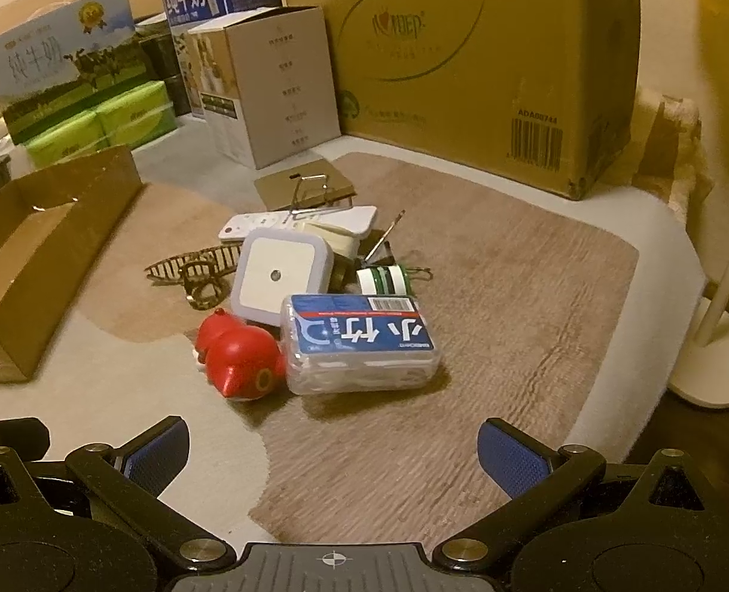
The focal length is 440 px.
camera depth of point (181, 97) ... 733 mm
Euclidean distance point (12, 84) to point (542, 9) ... 746 mm
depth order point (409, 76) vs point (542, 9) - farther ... point (409, 76)
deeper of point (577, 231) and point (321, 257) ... point (577, 231)
